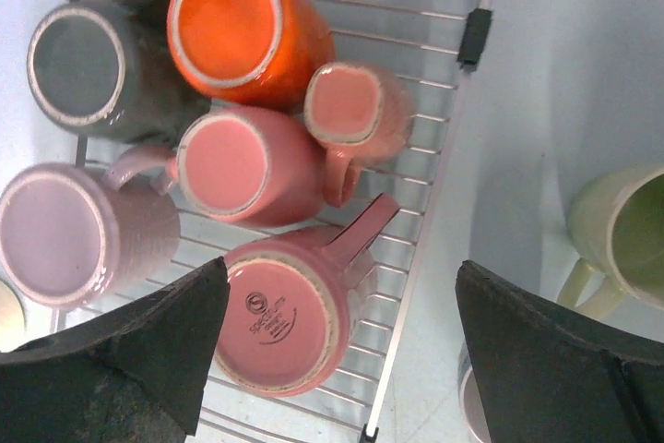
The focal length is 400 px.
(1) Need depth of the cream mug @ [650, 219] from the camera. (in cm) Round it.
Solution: 30 cm
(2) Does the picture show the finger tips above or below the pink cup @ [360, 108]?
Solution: below
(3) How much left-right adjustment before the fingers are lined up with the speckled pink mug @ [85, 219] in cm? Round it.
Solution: 17 cm to the left
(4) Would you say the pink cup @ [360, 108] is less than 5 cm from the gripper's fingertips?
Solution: no
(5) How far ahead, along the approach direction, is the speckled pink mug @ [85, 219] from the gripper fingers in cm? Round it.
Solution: 9 cm
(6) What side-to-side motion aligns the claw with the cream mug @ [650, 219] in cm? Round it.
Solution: 24 cm to the right
